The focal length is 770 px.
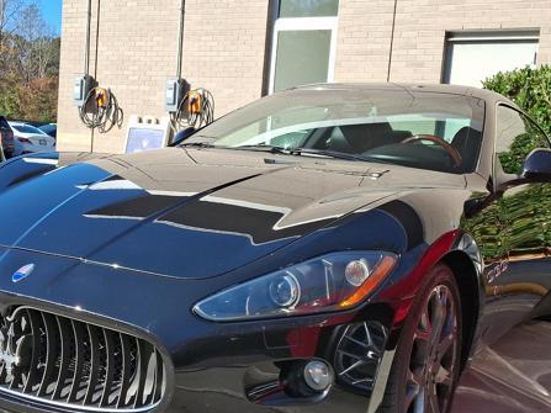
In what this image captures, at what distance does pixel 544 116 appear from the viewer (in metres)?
6.67

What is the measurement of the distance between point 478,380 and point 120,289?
6.92 ft

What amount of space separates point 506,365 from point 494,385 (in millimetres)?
347

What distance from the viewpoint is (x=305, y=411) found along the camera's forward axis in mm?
2001

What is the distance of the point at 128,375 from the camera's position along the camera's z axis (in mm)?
2058

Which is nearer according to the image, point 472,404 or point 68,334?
point 68,334

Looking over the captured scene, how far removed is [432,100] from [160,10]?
795 cm

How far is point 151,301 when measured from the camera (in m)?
2.03

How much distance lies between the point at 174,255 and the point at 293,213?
0.41 meters

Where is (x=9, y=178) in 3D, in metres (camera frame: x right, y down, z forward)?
(-1.03, -0.11, 2.94)

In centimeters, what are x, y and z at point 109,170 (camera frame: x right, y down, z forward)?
(-64, -14, 295)

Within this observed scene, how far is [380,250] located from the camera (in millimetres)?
2175

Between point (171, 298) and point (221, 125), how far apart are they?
6.61 ft

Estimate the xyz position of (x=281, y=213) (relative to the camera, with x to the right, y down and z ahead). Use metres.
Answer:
(0.02, 0.02, 2.38)

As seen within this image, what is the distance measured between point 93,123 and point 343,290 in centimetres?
999

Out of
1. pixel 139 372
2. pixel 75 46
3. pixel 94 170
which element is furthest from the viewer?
pixel 75 46

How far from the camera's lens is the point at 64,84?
11.8 meters

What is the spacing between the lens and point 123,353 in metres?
2.05

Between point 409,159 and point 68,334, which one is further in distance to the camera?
point 409,159

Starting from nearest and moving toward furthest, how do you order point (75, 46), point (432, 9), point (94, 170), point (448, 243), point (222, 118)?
point (448, 243) < point (94, 170) < point (222, 118) < point (432, 9) < point (75, 46)

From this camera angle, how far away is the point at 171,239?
2.25 metres

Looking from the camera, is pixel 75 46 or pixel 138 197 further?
pixel 75 46

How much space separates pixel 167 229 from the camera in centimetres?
231
